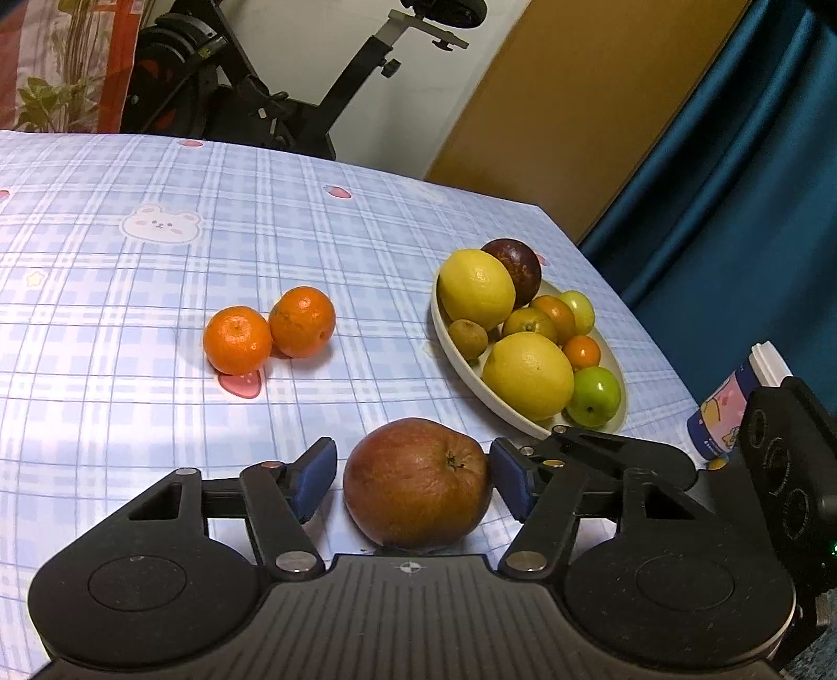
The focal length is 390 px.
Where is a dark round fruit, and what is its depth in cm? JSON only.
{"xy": [518, 258], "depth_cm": 29.8}
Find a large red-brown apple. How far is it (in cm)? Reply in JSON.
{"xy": [417, 489], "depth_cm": 12.9}
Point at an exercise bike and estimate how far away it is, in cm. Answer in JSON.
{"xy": [176, 93], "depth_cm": 74.6}
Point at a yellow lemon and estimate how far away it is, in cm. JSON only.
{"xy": [527, 371], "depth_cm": 22.5}
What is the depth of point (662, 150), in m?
0.51
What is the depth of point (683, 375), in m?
0.50
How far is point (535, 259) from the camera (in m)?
0.31
